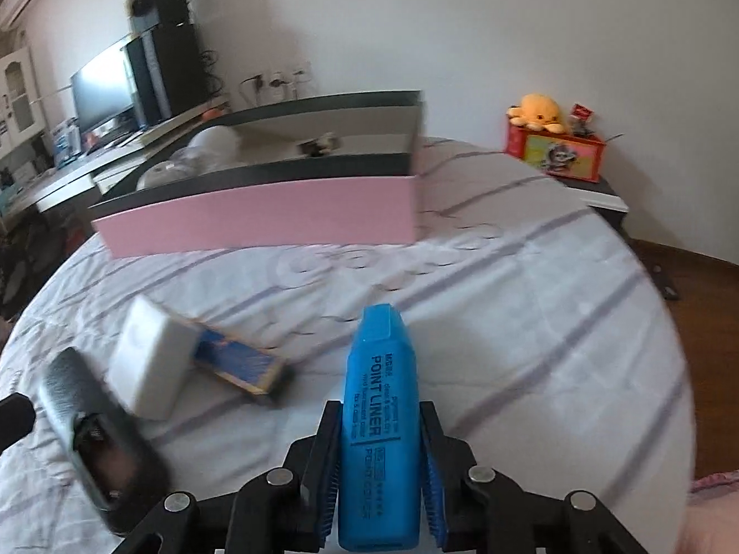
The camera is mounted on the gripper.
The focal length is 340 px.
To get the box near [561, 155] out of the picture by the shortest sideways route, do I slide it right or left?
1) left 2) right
2
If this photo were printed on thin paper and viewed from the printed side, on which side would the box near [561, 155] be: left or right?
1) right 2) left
1
